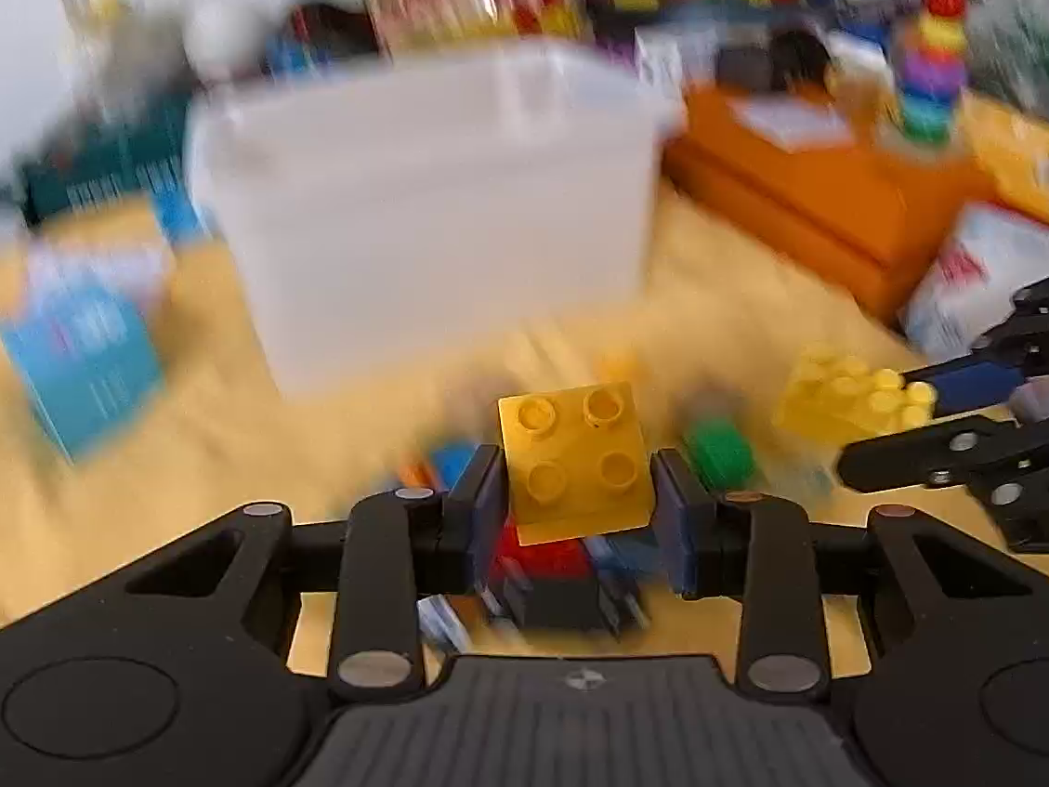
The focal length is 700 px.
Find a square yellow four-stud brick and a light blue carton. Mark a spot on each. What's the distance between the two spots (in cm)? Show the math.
Square yellow four-stud brick: pixel (574, 452), depth ≈ 14.9 cm
Light blue carton: pixel (82, 355), depth ≈ 31.1 cm
Difference in the image plane ≈ 27.3 cm
Depth difference = 31.1 − 14.9 = 16.2 cm
Distance = √(difference in the image plane² + depth difference²) = √(27.3² + 16.2²) = 31.7 cm
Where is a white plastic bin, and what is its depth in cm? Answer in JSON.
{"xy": [430, 225], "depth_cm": 35.0}
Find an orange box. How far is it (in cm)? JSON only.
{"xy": [820, 197], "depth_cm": 46.4}
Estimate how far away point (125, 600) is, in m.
0.061
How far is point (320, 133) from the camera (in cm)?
44.5
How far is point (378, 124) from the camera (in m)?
0.463
